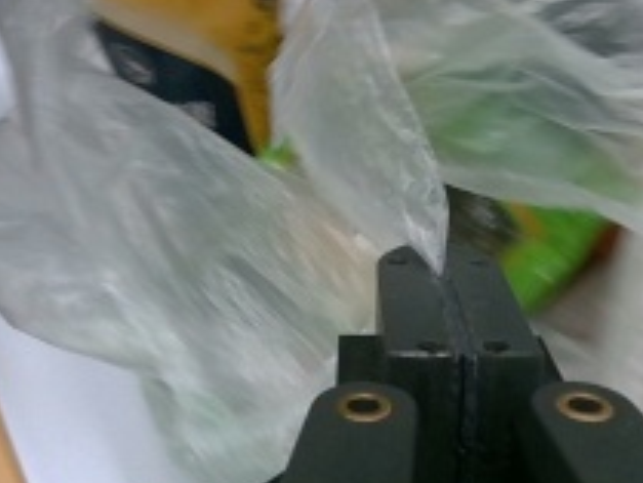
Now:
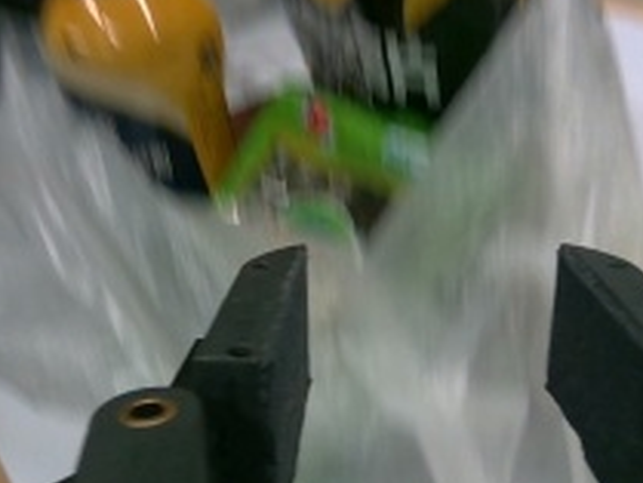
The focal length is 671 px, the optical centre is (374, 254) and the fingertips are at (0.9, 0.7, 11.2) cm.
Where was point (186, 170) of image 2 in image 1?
[227, 115]
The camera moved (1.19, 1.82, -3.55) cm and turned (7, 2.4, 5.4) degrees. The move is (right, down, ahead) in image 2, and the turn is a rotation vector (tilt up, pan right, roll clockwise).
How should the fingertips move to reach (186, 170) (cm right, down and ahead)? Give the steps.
Match in image 1: (227, 115)
Lens distortion: small
With the camera's turn undone = (227, 115) rotated by (-7, -2.4, -5.4) degrees = (191, 213)
Disparity in y = 213 − 170 = 43 px
Pixels from centre = 213 − 254 = -41 px
Depth = (focal length × move down − pixels from centre × move ahead) ÷ disparity = (671 × 1.82 − (-41) × (-3.55)) ÷ 43 = (1221.22 − 145.55) ÷ 43 = 1075.67 ÷ 43 = 25.0 cm
Right of the camera = (x − centre x) × depth ÷ focal length = (186 − 374) × 25.0 ÷ 671 = -7.0 cm
Down from the camera = (y − centre y) × depth ÷ focal length = (170 − 254) × 25.0 ÷ 671 = -3.1 cm
Offset = (right, down, depth) − fingertips = (-7.0, -3.1, 25.0) − (0.9, 0.7, 11.2) = (-7.9, -3.8, 13.8) cm
Is that point where the fingertips would close? no
